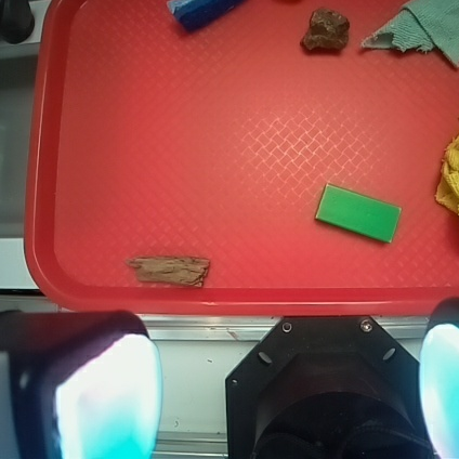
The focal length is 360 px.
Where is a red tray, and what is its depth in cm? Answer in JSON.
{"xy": [272, 291], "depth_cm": 28.8}
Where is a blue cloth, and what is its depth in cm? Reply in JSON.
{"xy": [437, 13], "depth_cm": 28.6}
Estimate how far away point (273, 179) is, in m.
0.299
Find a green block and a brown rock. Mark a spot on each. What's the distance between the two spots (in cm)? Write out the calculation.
Green block: pixel (358, 212), depth ≈ 28.4 cm
Brown rock: pixel (325, 30), depth ≈ 29.4 cm
Offset across the image ≈ 15.4 cm
Depth offset = 29.4 - 28.4 = 1.0 cm
Straight-line distance = sqrt(offset across the image^2 + depth offset^2) = sqrt(15.4^2 + 1.0^2) = 15.4 cm
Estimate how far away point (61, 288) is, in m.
0.286
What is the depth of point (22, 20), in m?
0.314
